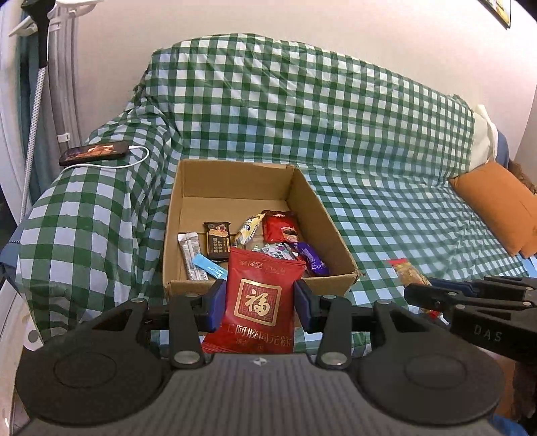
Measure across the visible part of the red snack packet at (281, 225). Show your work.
Real size ≈ 7.5 cm
Endpoints: (262, 226), (296, 225)
Size in pixels = √((296 − 262)² + (226 − 225)²) = 34 px
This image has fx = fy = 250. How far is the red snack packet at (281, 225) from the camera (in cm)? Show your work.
Depth = focal length × real size ÷ size in pixels = 250 × 7.5 ÷ 34 = 55.1 cm
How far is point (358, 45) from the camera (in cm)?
76.7
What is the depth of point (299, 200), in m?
0.576
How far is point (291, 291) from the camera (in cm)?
15.2
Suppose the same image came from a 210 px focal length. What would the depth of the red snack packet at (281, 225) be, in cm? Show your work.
Depth = focal length × real size ÷ size in pixels = 210 × 7.5 ÷ 34 = 46.3 cm
